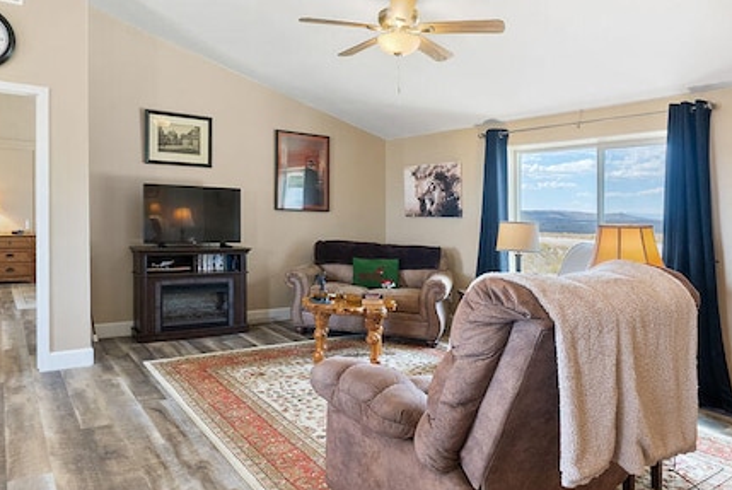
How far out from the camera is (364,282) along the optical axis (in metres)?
5.89

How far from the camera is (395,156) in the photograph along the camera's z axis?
6.80m

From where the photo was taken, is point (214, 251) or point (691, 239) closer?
point (691, 239)

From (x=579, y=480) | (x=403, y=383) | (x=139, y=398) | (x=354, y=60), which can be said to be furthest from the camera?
(x=354, y=60)

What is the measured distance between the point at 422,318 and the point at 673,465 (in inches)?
101

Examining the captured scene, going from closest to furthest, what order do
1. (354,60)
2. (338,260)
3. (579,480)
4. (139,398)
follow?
(579,480), (139,398), (354,60), (338,260)

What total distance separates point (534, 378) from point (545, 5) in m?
2.57

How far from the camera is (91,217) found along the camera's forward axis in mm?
5081

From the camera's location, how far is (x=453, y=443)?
1767 mm

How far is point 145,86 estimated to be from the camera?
525cm

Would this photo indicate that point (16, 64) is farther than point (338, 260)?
No

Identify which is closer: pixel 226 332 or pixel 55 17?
pixel 55 17

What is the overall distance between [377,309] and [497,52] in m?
2.22

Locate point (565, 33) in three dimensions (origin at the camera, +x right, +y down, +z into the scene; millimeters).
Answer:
(1352, -1447, 3537)

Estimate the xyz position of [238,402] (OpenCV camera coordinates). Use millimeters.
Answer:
(-864, 1039, 3573)

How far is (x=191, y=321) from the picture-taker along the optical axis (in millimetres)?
5378

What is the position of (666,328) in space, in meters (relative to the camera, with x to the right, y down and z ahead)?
(1.10, 0.30, 2.02)

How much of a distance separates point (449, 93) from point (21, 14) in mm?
3682

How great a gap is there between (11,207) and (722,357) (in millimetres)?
10087

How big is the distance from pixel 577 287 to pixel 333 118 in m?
5.20

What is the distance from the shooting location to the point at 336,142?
21.6 ft

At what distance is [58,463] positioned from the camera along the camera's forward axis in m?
2.66

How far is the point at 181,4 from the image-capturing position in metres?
4.38
